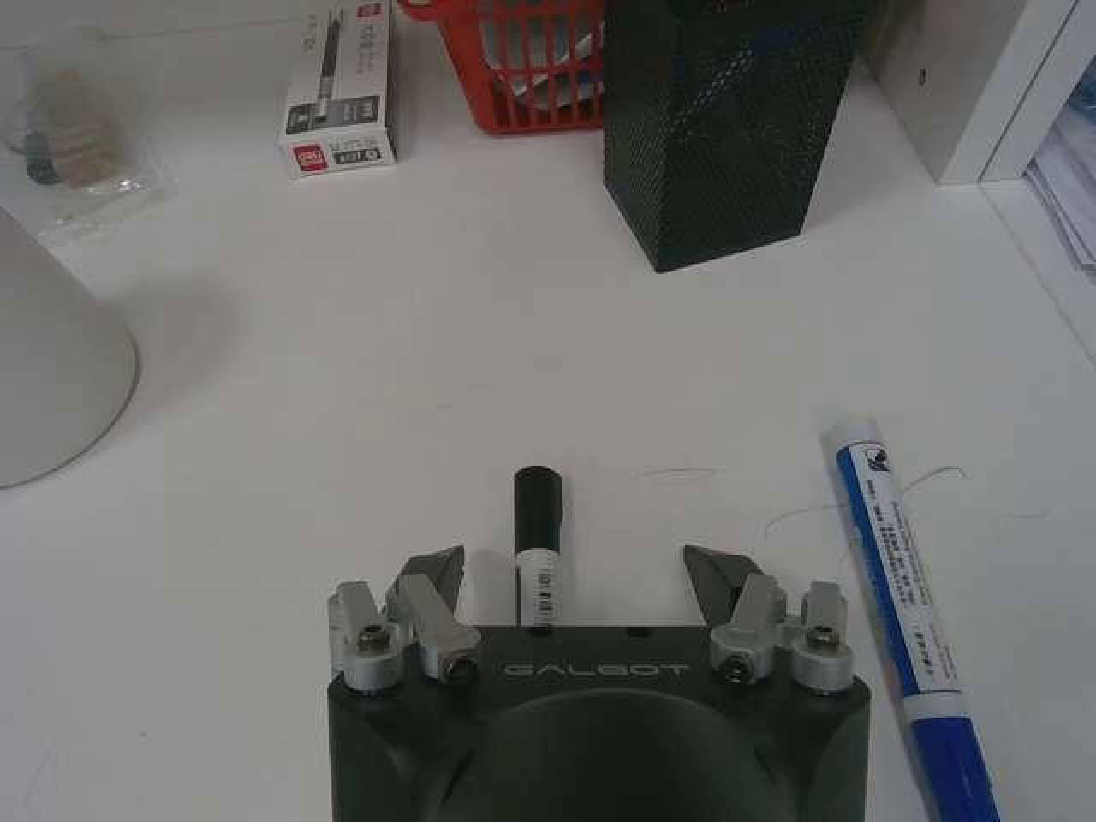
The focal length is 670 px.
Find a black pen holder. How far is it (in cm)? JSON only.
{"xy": [725, 89], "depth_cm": 23.4}
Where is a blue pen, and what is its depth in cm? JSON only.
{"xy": [934, 706], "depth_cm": 18.4}
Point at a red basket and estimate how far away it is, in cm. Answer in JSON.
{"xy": [526, 55], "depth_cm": 31.8}
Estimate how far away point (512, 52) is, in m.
0.318
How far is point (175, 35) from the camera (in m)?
0.469
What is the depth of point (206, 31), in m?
0.468
